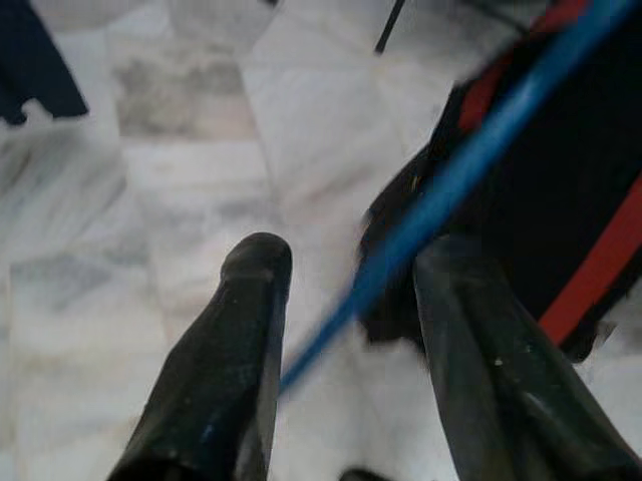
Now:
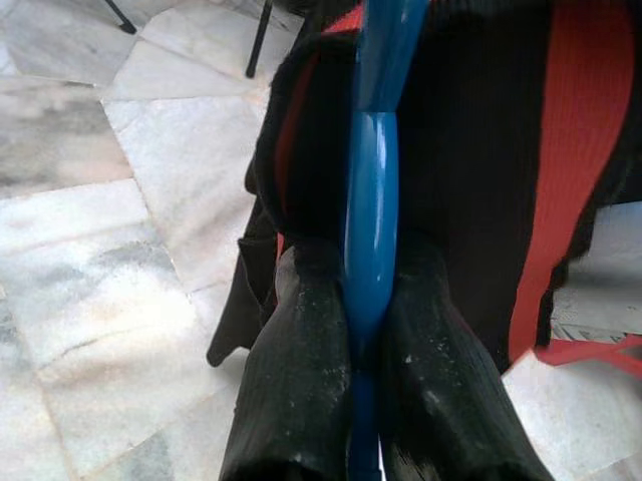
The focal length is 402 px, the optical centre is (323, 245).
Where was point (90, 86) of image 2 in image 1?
[232, 52]
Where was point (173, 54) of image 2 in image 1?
[308, 26]
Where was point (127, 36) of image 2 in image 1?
[269, 7]
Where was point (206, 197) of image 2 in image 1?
[322, 165]
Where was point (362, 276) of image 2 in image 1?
moved
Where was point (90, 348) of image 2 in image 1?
[204, 284]
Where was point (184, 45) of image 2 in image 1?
[319, 18]
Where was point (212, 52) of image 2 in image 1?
[345, 27]
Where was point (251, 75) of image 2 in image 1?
[380, 51]
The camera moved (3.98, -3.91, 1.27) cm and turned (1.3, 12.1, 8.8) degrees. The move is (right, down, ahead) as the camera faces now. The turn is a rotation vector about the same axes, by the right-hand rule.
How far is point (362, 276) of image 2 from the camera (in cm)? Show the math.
Match in image 1: it moved, so can't triangulate
Depth by eye ≈ 6.8 cm
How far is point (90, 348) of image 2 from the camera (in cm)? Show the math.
Match in image 1: (204, 284)
Lens distortion: small
Without the rotation = (204, 284) rotated by (-1.3, -12.1, -8.8) degrees = (113, 324)
Shift in y = 324 - 348 = -24 px
Pixels from centre = 324 - 245 = 79 px
Depth = (focal length × move down - pixels from centre × move ahead) / shift = (402 × (-3.91) - 79 × 1.27) / (-24) = (-1571.82 - 100.33) / (-24) = -1672.15 / (-24) = 69.7 cm
